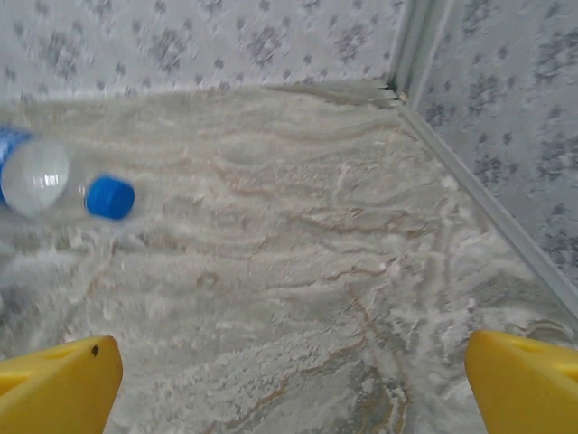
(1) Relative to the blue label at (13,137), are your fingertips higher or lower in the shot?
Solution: In the shot, the fingertips appear lower than the blue label at (13,137).
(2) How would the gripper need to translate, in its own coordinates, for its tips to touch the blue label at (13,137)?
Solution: Travel 7.6 inches left, 0.7 inches up and 6.9 inches forward.
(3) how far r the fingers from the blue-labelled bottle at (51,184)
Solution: The blue-labelled bottle at (51,184) is 9.1 inches away.
